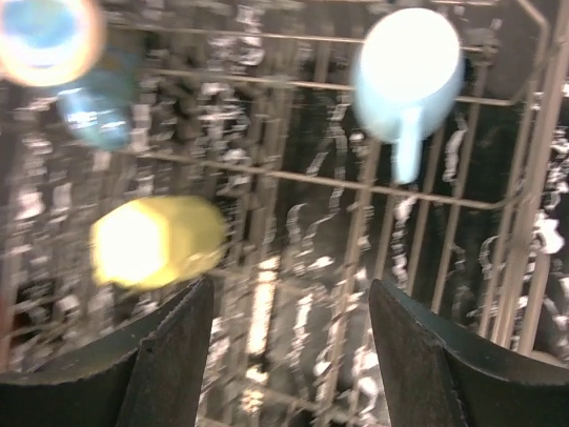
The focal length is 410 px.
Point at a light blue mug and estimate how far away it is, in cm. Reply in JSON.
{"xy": [409, 63], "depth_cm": 26.3}
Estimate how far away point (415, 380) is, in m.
0.094
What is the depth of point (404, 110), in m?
0.280
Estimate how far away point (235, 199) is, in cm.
45.8
